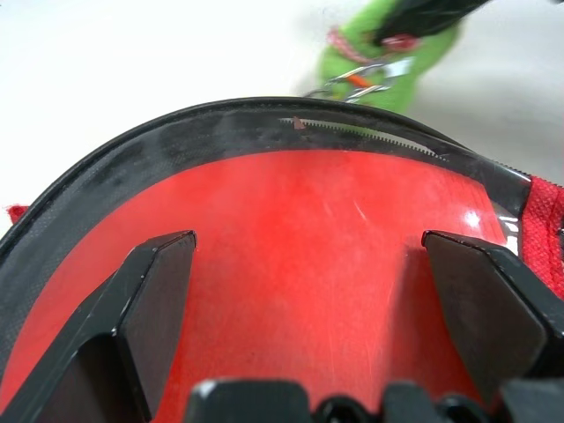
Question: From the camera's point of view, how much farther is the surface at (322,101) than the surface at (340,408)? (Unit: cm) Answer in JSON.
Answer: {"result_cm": 7.6}

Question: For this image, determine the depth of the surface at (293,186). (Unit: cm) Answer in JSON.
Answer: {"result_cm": 12.0}

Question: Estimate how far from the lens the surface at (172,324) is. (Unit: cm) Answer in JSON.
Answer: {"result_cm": 8.4}

